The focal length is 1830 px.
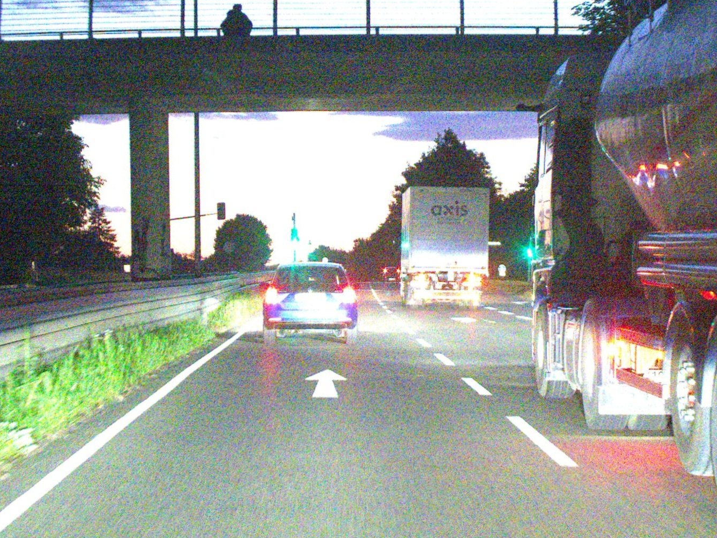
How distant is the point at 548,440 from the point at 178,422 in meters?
3.38

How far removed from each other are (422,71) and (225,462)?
78.5 feet

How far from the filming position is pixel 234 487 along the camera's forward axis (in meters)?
11.7

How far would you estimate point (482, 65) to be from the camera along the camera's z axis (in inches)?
1421

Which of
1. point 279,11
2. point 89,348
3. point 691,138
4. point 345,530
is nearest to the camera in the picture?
point 345,530

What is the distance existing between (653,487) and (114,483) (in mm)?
3503

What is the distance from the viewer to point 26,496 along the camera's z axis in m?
11.2

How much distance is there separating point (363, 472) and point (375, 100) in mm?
27344

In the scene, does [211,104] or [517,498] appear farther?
[211,104]

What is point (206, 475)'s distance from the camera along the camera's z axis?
12415mm

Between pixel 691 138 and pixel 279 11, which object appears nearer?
pixel 691 138

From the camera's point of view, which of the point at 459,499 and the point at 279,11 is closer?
the point at 459,499

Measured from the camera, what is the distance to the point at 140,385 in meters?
19.8

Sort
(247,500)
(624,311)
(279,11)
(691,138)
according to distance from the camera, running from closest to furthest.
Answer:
(247,500) < (691,138) < (624,311) < (279,11)

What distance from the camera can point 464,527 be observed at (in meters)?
10.1

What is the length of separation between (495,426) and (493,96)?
24026 mm

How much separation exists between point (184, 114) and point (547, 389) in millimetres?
21403

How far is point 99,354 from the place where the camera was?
18.4 metres

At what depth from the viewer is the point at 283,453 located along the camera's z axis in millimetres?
13668

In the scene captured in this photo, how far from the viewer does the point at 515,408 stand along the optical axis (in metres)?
17.7

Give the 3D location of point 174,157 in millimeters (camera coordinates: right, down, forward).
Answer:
(-3748, -2252, 37155)

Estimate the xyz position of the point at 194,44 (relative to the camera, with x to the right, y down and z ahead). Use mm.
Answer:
(-3178, -4334, 35463)

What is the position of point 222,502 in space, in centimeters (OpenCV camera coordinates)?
(-83, 140, 1106)
